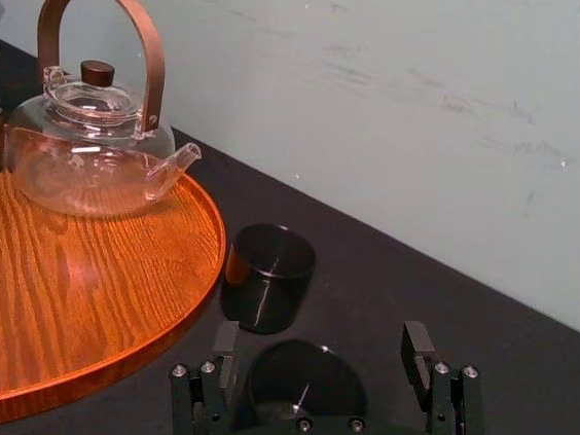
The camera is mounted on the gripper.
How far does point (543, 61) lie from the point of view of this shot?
0.372 meters.
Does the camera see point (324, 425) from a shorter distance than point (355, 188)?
Yes.
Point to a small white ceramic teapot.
No small white ceramic teapot in view.
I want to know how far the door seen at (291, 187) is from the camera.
Not visible.
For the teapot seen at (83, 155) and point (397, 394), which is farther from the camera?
The teapot seen at (83, 155).
